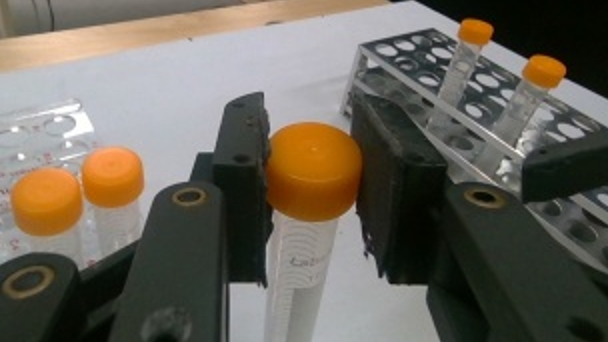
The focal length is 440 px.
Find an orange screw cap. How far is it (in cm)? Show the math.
Position in the image: (47, 191)
Edges: (46, 169), (46, 235)
Size in pixels = 235 - 169 = 66 px
True size ~ 2.2 cm
Depth = focal length * true size / size in pixels = 440 * 2.2 / 66 = 14.7 cm
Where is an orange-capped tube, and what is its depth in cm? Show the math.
Position in the image: (113, 169)
Edges: (89, 202), (137, 202)
Size in pixels = 137 - 89 = 48 px
True size ~ 1.6 cm
Depth = focal length * true size / size in pixels = 440 * 1.6 / 48 = 14.7 cm
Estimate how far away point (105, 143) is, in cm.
33.5
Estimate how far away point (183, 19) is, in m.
0.573
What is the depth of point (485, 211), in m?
0.069
